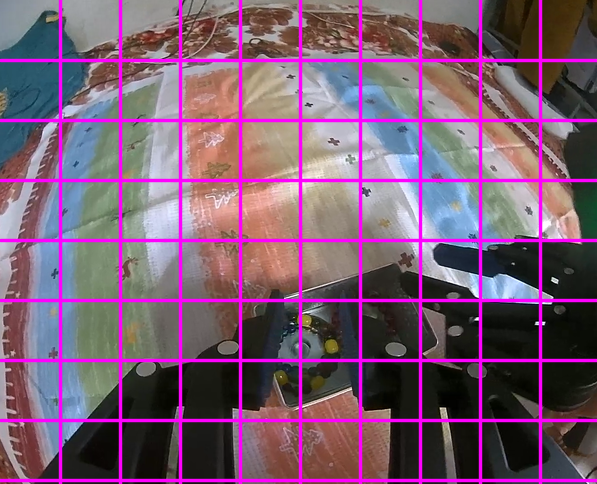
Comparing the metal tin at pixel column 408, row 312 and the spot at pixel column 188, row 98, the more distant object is the spot at pixel column 188, row 98.
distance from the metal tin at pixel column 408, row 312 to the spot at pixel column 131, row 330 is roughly 284 millimetres
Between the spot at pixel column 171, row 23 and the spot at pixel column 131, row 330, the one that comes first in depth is the spot at pixel column 131, row 330.
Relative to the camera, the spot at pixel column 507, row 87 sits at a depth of 692 millimetres.
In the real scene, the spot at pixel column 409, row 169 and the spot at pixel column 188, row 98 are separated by 438 millimetres, point to point.
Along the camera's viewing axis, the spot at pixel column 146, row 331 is 244 millimetres out.
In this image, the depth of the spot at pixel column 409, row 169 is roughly 397 millimetres.
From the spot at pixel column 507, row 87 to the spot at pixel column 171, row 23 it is 1251 millimetres.
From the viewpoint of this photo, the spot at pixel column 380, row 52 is 675 millimetres away.
